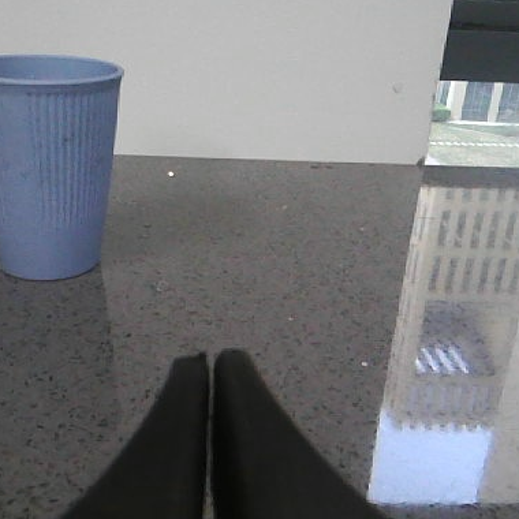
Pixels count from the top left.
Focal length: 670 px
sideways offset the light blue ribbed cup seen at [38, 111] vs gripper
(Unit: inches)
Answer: Looks like 3.1 inches to the left.
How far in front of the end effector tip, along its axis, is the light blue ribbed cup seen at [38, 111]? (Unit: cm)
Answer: Looks like 20.6 centimetres.
